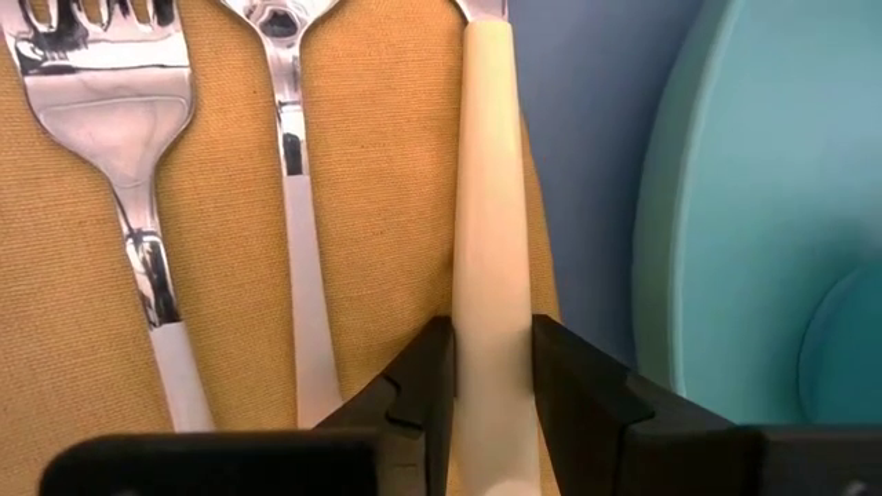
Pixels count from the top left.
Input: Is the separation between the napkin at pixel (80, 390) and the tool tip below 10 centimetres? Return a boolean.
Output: true
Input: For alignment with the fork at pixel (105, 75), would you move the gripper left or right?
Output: It's left for the fork at pixel (105, 75).
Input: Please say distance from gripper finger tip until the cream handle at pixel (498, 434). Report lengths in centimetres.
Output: Around 2.4 centimetres to the cream handle at pixel (498, 434).
